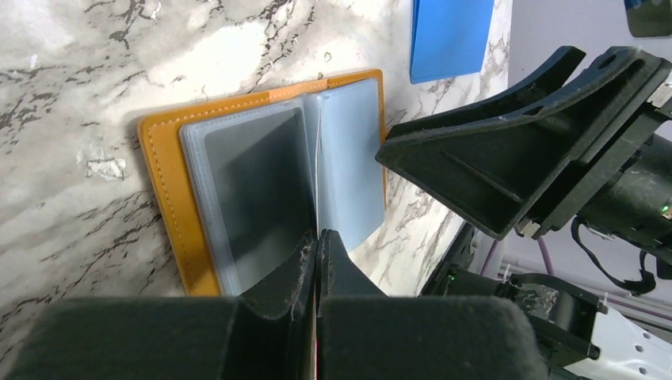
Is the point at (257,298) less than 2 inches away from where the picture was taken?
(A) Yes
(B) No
B
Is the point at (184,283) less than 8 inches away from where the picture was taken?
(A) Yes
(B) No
A
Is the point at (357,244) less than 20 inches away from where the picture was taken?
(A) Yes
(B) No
A
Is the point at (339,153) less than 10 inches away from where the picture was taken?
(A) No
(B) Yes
B
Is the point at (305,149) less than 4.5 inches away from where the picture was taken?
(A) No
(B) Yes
A
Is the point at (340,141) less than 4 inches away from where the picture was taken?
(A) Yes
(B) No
B
